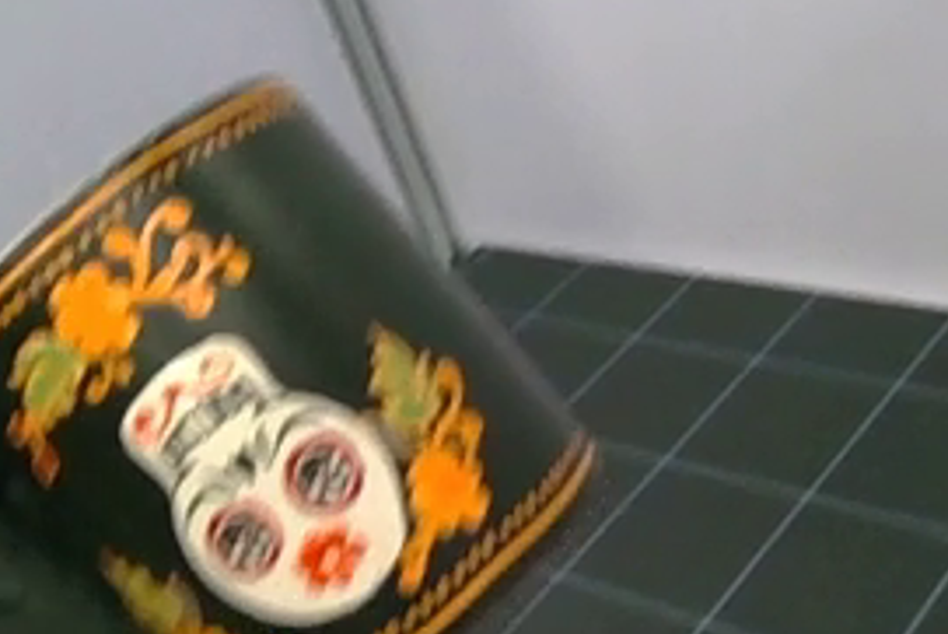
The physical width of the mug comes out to 11 cm.
